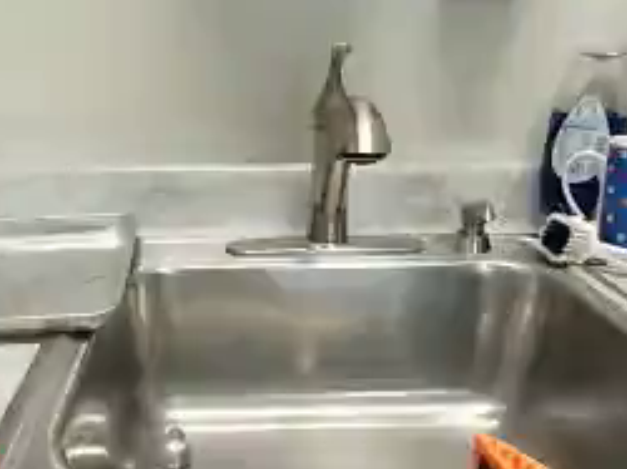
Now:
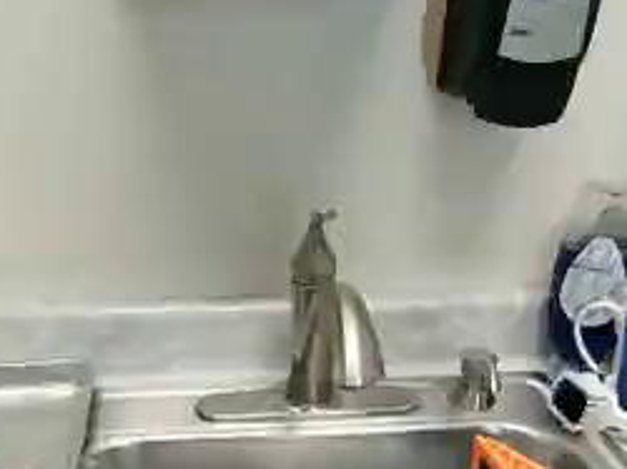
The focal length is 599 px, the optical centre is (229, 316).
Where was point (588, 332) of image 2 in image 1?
[575, 186]
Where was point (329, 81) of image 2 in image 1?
out of view
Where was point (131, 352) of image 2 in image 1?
[169, 209]
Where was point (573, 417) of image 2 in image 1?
[558, 249]
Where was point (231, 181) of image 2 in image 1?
[261, 50]
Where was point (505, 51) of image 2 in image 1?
out of view
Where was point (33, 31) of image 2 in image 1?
out of view
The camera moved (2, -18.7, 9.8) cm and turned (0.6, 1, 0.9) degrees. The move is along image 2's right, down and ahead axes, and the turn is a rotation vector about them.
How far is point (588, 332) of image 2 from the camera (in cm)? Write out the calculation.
Match in image 1: (575, 186)
Lens distortion: small
Without the rotation = (575, 186) rotated by (-0.6, -1, -0.9) degrees = (558, 189)
Disparity in y = 189 − 332 = -143 px
Pixels from centre = 189 − 316 = -127 px
Depth = (focal length × move down − pixels from centre × move ahead) ÷ disparity = (599 × (-18.7) − (-127) × 9.8) ÷ (-143) = (-11201.3 − (-1244.6)) ÷ (-143) = -9956.7 ÷ (-143) = 69.6 cm
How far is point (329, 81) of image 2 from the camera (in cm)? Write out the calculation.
Match in image 1: out of view, so can't triangulate
Estimated depth ≈ 65.1 cm
